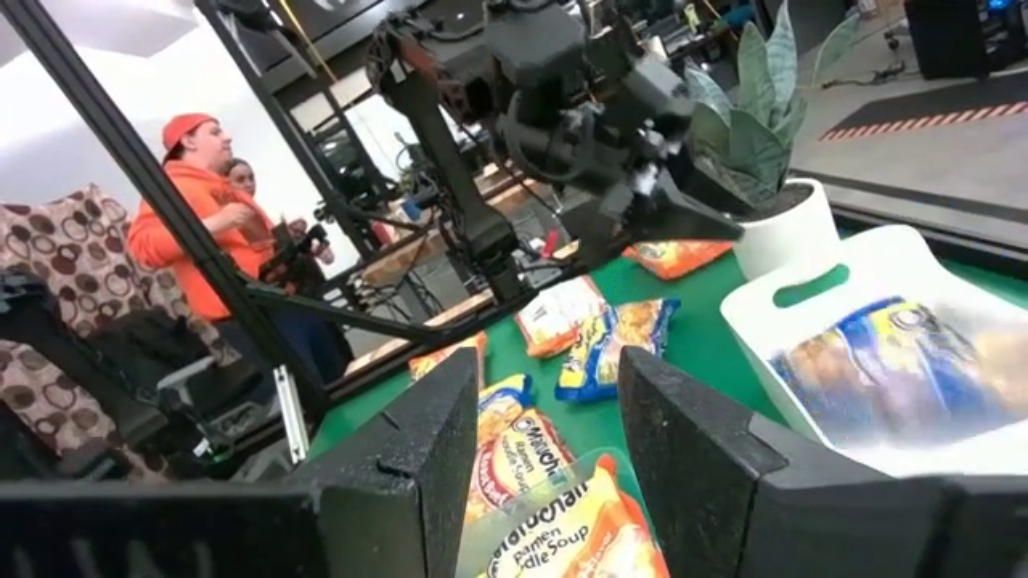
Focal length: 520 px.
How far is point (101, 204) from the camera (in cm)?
284.2
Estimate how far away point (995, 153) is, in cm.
207.2
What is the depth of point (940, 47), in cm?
291.5
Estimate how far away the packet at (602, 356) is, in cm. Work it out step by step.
Real size ≈ 15.3 cm
Opposite edges: (556, 397), (667, 299)
Size in the image = √((667 - 556)² + (397 - 299)²) = 148 px
Distance from the camera = focal length × real size / size in the image = 520 × 15.3 / 148 = 53.8 cm
